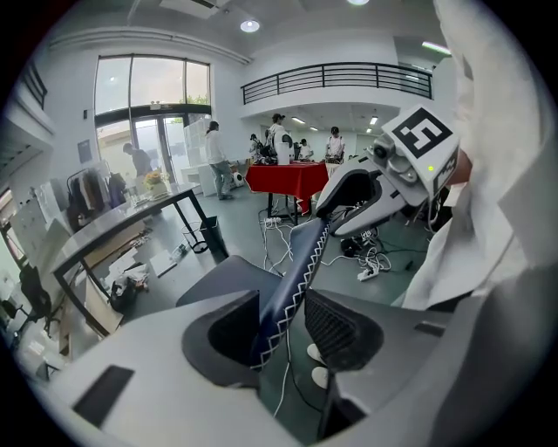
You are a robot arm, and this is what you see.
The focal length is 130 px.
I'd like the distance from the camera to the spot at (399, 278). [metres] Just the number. 0.94
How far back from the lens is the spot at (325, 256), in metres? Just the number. 1.26
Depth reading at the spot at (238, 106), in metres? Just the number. 4.01
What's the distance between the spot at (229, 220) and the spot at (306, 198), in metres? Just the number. 1.28
